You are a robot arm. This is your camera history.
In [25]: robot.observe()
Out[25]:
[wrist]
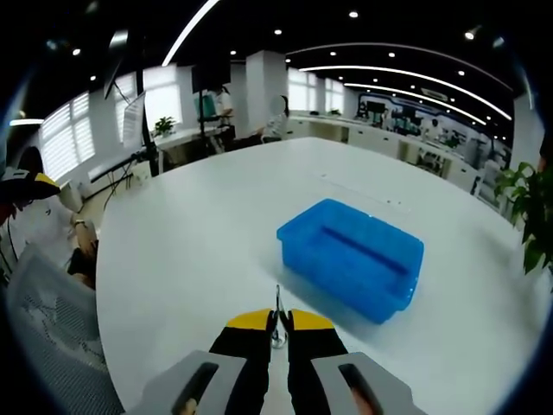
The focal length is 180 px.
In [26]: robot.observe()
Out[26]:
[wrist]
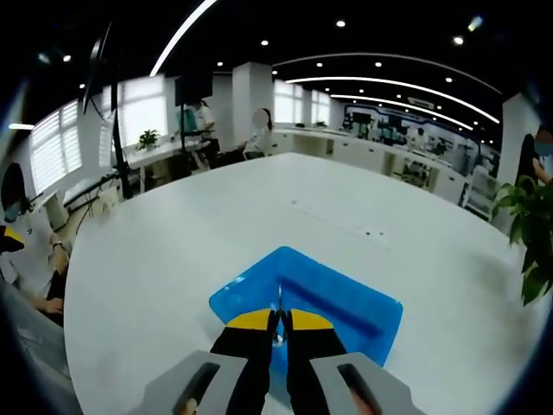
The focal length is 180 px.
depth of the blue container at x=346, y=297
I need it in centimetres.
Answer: Around 18.8cm
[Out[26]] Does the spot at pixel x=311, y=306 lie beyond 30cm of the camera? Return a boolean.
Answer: False
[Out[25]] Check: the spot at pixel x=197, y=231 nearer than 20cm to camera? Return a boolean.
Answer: False
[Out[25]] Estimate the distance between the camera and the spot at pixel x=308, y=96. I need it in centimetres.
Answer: Around 473.8cm
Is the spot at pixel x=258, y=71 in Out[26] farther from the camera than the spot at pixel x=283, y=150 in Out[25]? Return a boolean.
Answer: True
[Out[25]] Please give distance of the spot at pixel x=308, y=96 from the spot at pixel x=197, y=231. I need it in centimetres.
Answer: Around 606.3cm
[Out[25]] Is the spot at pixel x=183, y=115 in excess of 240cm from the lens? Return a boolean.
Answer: True
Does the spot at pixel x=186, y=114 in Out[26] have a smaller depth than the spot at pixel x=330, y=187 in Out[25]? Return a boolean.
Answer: False
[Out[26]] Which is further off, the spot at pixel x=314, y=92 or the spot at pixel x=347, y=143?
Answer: The spot at pixel x=314, y=92
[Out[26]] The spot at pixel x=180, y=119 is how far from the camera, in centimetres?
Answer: Around 134.4cm
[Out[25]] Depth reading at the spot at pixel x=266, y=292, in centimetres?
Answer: Around 20.3cm
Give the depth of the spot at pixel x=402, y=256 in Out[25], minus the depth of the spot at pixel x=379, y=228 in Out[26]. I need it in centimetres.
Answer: -15.5cm
